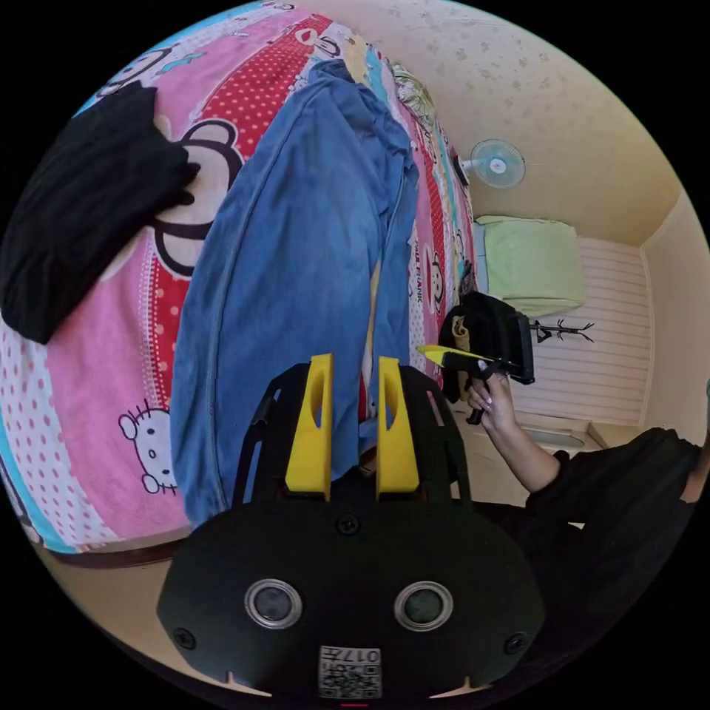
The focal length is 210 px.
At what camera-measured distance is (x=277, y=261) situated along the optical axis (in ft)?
0.748

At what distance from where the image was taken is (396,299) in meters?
0.434

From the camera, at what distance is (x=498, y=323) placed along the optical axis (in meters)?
0.677

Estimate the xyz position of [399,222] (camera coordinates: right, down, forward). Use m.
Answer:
(0.095, -0.322, 0.414)

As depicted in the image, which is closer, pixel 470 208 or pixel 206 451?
pixel 206 451

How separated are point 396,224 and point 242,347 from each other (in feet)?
1.348

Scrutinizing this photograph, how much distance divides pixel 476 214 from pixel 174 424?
117.84 inches

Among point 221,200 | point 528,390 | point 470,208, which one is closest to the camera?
point 221,200

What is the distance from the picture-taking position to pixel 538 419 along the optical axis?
2.064 m

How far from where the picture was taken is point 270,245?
21.4cm

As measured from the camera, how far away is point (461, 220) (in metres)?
1.004

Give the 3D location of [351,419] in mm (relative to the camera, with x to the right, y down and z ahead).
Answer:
(-12, 101, 360)

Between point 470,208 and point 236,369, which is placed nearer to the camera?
point 236,369

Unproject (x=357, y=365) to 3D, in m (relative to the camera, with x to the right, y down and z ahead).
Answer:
(-0.002, 0.005, 0.352)

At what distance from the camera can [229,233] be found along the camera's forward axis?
18.1cm

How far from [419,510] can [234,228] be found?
283mm

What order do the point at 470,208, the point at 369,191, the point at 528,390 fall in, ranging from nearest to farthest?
the point at 369,191
the point at 470,208
the point at 528,390

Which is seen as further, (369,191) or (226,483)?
(369,191)

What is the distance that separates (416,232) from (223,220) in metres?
0.563

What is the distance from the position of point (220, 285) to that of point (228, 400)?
0.414 feet

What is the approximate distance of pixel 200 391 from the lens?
0.180 m

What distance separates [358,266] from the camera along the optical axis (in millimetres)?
313

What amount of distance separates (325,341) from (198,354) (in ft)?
0.558
